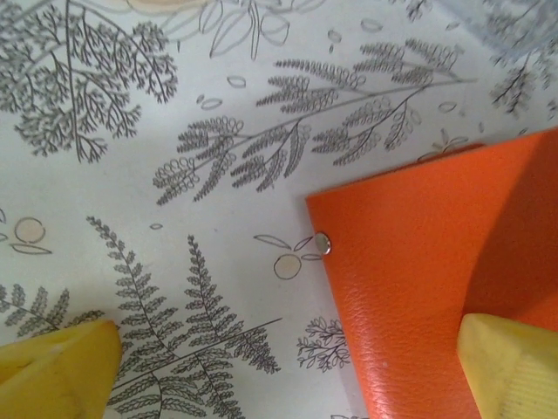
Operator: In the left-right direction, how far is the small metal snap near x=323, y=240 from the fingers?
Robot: Estimate: 1.0 cm to the right.
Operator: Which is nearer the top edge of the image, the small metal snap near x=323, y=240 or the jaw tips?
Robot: The small metal snap near x=323, y=240 is nearer the top of the image than the jaw tips.
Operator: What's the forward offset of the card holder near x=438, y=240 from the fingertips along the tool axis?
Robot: Roughly 1.0 cm.
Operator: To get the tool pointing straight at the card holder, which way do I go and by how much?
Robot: 4.1 cm to the right and 2.4 cm up.
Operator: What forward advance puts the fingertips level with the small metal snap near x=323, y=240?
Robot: Something like 1.4 cm.
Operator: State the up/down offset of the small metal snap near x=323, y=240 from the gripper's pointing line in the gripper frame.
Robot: Moving 2.2 cm up aligns it.
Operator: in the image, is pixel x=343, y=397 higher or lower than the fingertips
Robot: Pixel x=343, y=397 is lower in the image.
